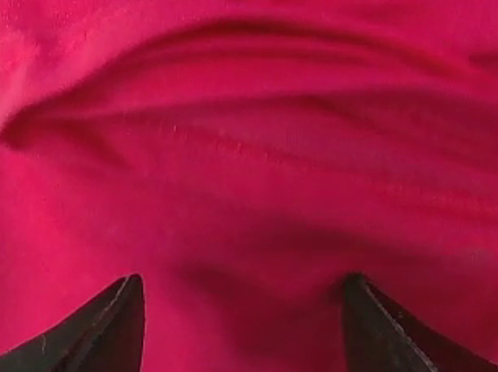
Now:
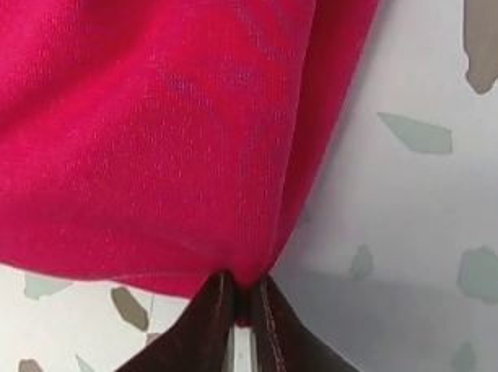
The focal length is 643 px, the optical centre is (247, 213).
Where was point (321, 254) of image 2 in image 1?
out of view
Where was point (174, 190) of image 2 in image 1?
out of view
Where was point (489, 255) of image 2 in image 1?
out of view
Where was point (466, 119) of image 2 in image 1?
out of view
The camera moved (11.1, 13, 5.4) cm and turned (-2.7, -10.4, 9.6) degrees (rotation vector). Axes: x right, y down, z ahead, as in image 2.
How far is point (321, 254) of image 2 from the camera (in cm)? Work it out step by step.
Match in image 1: out of view, so can't triangulate
Estimated depth ≈ 14.2 cm
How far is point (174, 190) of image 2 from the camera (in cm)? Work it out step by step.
Match in image 1: out of view, so can't triangulate
Estimated depth ≈ 13.3 cm
